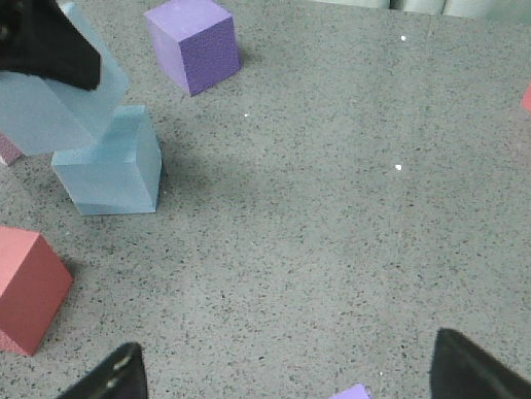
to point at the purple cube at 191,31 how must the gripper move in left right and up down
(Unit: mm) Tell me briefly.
87 millimetres left and 82 millimetres up, roughly.

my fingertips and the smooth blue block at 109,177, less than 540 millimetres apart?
yes

